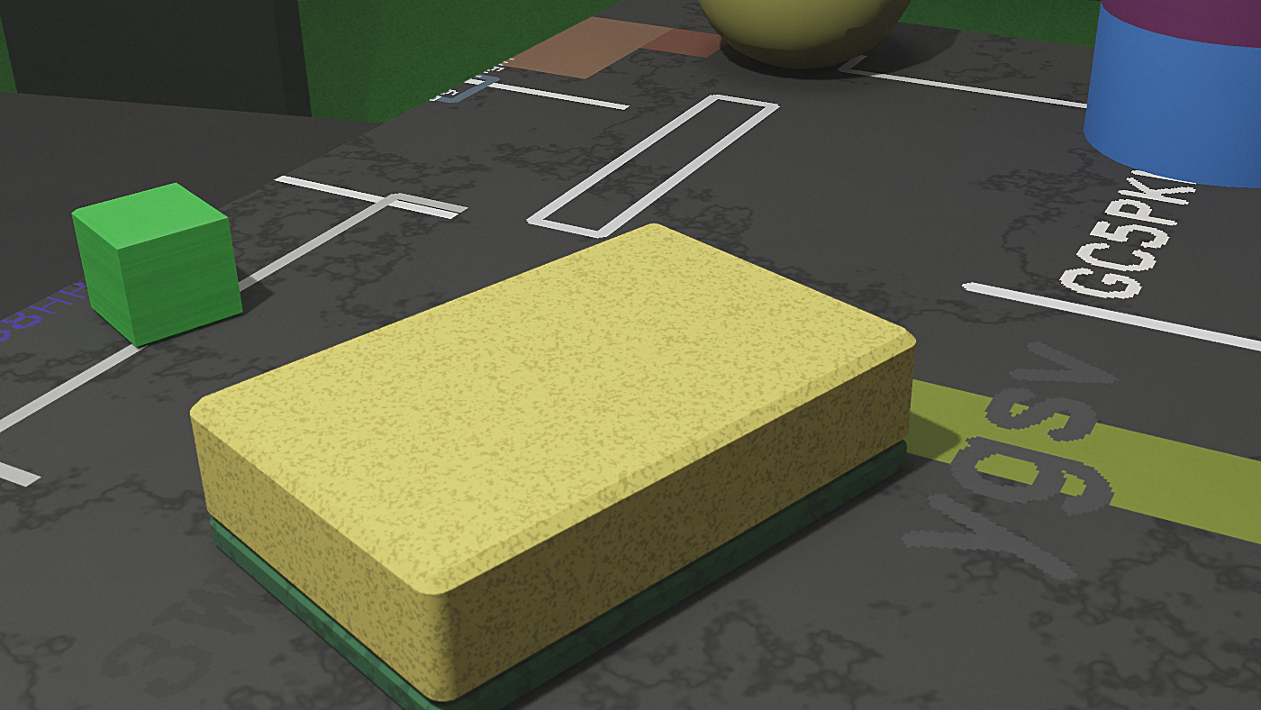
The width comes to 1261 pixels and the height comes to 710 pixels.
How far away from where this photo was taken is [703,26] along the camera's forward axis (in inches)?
22.16

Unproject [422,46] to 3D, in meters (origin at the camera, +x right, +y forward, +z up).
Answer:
(-0.371, 2.689, 0.552)

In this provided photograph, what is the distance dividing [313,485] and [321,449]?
11 mm

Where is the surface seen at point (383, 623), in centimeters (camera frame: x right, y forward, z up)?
(-3.8, 23.3, -4.2)

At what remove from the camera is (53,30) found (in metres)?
1.65

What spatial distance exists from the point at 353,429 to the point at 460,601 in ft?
0.15

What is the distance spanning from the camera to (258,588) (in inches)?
10.50

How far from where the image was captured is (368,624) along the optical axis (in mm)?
237

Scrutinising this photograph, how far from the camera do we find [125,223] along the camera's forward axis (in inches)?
13.50

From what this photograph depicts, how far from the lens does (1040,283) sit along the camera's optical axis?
0.37 metres

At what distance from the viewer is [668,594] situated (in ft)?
0.84

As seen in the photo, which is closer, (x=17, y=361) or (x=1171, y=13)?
(x=17, y=361)

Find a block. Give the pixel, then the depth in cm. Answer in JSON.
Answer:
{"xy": [158, 263], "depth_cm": 34.0}

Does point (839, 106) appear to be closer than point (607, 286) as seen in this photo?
No

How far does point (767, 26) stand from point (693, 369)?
24.3 centimetres

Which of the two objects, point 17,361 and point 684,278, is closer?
point 684,278

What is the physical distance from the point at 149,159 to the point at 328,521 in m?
0.26

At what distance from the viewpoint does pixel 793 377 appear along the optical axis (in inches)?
10.59
